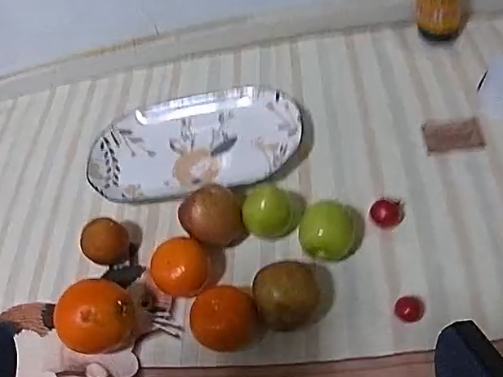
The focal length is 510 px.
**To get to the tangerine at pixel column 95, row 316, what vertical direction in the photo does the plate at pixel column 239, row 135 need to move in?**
down

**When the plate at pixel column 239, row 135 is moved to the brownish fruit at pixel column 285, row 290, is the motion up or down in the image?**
down

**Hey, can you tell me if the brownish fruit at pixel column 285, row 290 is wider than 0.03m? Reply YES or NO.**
YES

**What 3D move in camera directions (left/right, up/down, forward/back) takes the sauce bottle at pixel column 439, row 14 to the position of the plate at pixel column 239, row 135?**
left 0.269m, down 0.167m, forward 0.015m

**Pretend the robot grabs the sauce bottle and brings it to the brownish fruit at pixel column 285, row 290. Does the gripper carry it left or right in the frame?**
left

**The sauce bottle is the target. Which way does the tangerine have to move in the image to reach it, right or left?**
right

